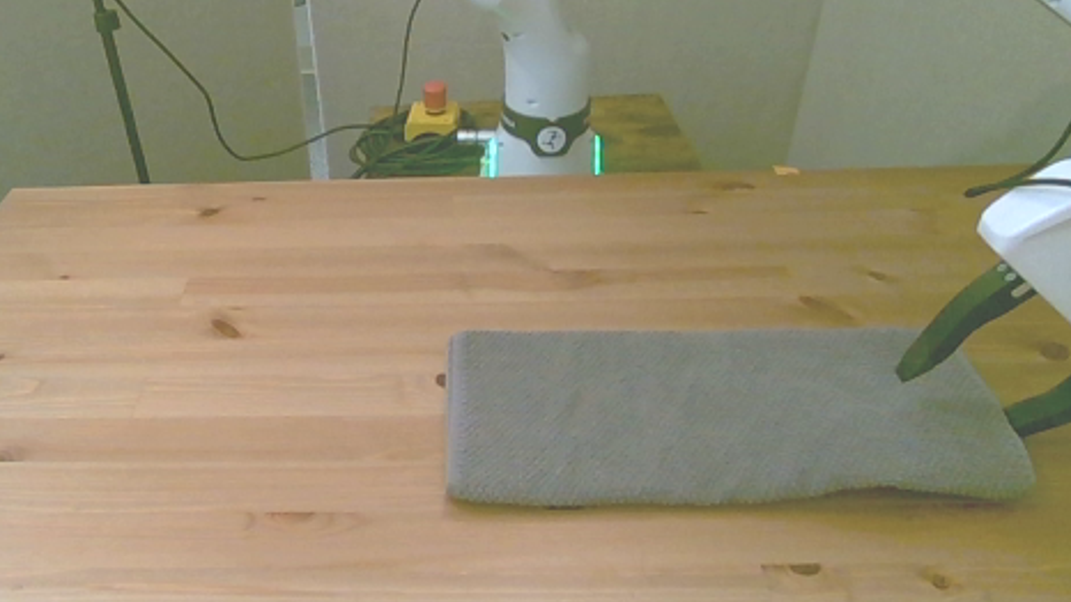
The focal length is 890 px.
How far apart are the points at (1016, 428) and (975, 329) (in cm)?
9.3
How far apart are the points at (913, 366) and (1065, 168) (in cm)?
15.3
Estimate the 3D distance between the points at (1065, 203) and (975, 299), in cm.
8.6
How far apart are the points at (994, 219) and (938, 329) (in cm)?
8.5
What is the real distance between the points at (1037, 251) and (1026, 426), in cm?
14.4
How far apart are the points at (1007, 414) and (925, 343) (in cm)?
9.1
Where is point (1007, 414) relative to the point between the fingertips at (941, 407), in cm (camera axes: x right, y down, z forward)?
4.8, 0.5, 0.2
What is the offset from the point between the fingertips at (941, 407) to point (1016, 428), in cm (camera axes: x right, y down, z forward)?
4.6, 1.2, -1.1
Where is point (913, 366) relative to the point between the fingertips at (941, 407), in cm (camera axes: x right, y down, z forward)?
-3.2, -3.2, -2.3
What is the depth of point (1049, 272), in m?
0.55
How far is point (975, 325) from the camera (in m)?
0.58
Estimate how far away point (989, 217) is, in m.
0.56
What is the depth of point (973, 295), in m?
0.59
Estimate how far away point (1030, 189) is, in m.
0.55
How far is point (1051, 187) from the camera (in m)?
0.54
